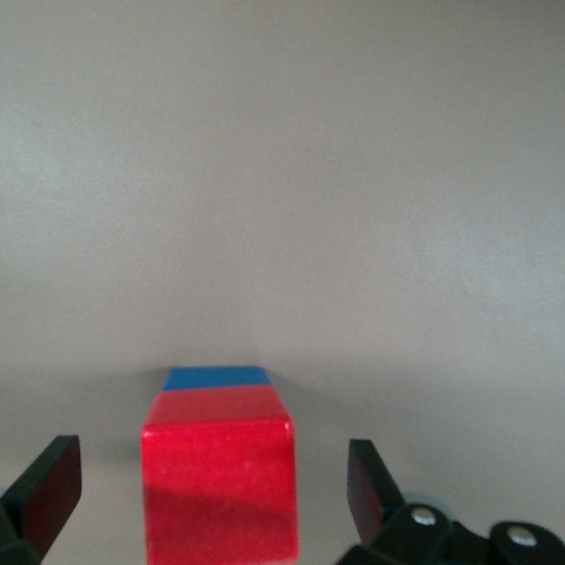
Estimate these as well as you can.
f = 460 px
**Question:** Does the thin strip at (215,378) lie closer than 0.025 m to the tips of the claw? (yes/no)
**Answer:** No

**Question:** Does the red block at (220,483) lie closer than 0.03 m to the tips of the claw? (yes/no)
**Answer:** Yes

